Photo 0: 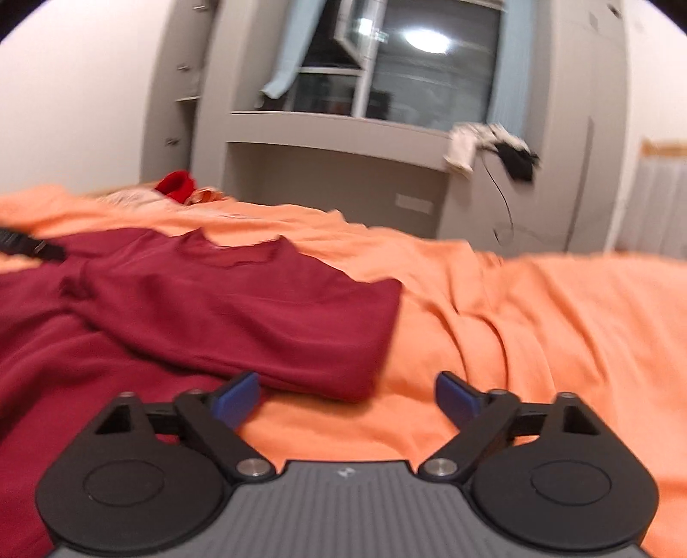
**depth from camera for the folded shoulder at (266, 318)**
22 cm

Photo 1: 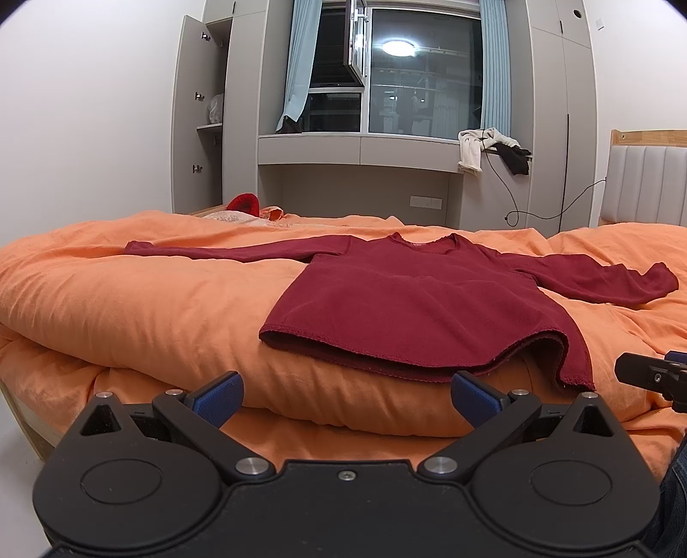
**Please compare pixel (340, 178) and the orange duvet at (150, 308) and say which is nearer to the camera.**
The orange duvet at (150, 308)

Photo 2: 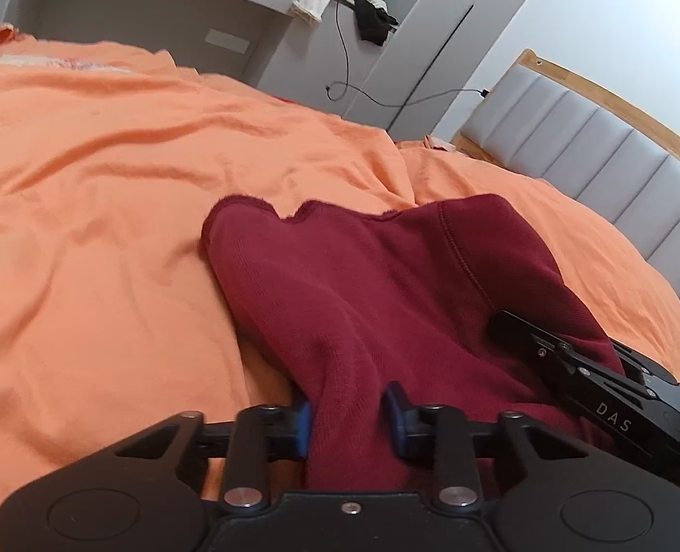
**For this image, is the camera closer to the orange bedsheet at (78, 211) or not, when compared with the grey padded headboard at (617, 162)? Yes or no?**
Yes

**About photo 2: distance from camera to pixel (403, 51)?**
154 cm

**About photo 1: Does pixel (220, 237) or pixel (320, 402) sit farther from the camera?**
Pixel (220, 237)

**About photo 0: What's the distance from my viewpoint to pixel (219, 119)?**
164 cm

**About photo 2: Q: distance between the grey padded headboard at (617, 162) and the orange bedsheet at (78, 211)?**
134 cm

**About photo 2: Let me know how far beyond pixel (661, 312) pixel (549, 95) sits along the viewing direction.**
68 cm

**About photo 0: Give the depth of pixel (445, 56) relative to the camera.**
193 cm

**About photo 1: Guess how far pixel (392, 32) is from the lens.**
216 cm

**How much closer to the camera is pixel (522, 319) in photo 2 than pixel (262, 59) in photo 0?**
149 cm

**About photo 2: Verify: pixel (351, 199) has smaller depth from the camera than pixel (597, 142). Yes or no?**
Yes

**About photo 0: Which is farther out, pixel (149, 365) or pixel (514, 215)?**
Pixel (514, 215)

